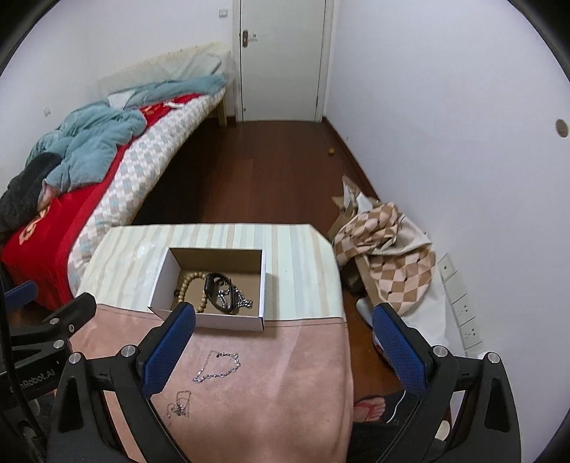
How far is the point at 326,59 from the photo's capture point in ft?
5.076

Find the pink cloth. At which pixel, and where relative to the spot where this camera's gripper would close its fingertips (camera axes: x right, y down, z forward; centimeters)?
(285, 392), offset (0.2, 18.8, 14.4)

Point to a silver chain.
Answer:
(217,367)

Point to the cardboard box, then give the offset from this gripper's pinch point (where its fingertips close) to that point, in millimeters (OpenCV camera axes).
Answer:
(210, 319), offset (-107, 76, 164)

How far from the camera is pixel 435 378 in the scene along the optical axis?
0.049 metres

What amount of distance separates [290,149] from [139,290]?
5.166 ft

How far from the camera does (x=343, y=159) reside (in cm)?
158.7

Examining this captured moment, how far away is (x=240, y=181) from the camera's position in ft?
4.387

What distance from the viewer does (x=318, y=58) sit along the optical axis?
1.544 meters

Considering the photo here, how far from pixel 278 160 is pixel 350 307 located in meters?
1.142

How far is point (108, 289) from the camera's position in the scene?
0.354 metres

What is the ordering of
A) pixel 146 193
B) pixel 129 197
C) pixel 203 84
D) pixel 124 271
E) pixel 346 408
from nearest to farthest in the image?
pixel 346 408
pixel 124 271
pixel 129 197
pixel 146 193
pixel 203 84

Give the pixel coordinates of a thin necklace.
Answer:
(180, 404)

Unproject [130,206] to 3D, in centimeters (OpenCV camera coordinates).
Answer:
(-47.8, -11.4, 56.2)

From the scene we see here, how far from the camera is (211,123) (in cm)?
203.5

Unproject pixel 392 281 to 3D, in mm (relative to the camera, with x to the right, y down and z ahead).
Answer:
(374, 135, 677)

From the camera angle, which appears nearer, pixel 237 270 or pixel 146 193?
pixel 237 270

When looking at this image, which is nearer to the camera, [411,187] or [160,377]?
[160,377]

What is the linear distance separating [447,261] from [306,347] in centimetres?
63.4

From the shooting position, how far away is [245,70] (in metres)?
1.615

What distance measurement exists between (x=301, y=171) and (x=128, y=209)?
113.9 centimetres
